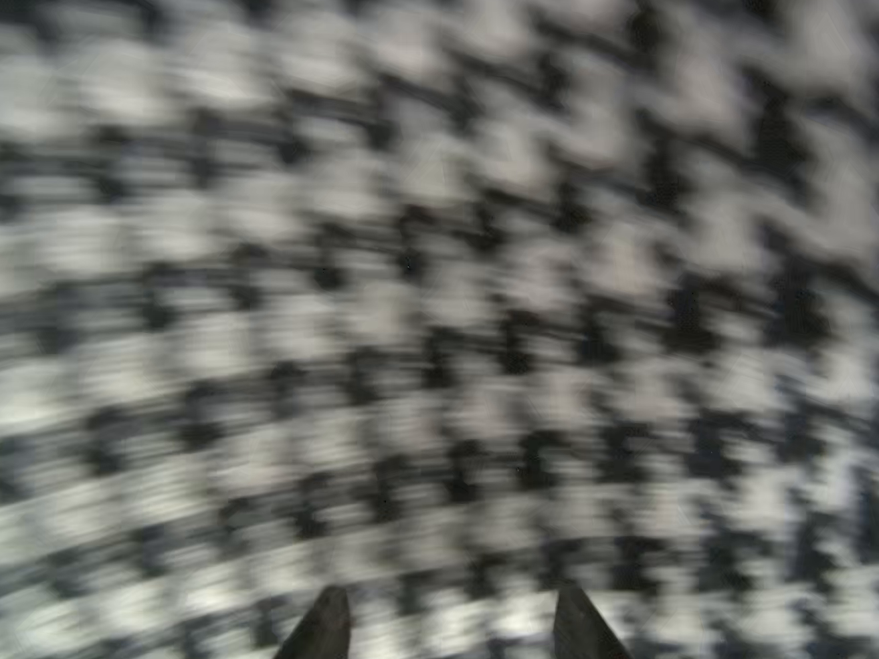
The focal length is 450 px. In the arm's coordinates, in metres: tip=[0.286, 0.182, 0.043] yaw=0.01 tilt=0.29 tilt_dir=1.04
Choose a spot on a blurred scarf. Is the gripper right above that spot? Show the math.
Blurred scarf: at (469, 293)
Where the gripper would land: (455, 518)
Gap right in the picture: about 0.004 m
Gap up in the picture: about 0.059 m
Picture right, in the arm's axes = (cos(yaw), sin(yaw)) = (cos(0.01), sin(0.01)) = (1.000, 0.010)
Picture up, in the arm's axes = (-sin(yaw), cos(yaw)) = (-0.010, 1.000)
Move = gap right * picture right + gap up * picture up = 0.004 * (1.000, 0.010) + 0.059 * (-0.010, 1.000) = (0.003, 0.059) m
New position = tip + move = (0.286, 0.182) + (0.003, 0.059) = (0.289, 0.241) m
Distance to move = sqrt(0.003^2 + 0.059^2) = 0.059 m
Lined up (within 0.02 m)? 0.059 >= 0.02, so no
